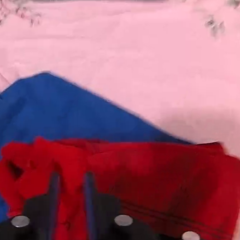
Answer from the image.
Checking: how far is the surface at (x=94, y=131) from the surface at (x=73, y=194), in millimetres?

81 mm.

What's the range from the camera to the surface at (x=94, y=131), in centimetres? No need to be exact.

21 cm.

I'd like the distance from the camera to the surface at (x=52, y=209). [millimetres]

85 mm.

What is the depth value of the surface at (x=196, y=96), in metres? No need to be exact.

0.23 m.

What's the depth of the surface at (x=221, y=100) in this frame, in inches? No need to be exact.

9 in.

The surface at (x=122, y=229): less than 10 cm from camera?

Yes.

